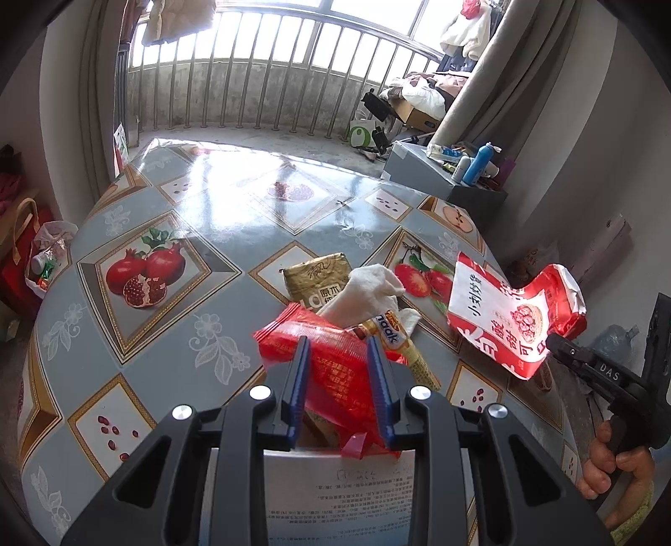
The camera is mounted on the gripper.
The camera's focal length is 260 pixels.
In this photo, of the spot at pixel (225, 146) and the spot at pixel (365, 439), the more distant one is the spot at pixel (225, 146).
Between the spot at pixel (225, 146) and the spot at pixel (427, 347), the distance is 44 centimetres.
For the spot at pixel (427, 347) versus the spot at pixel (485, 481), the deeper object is the spot at pixel (427, 347).
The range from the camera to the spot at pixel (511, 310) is 27 centimetres.
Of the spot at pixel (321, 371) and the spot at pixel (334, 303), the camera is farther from the spot at pixel (334, 303).
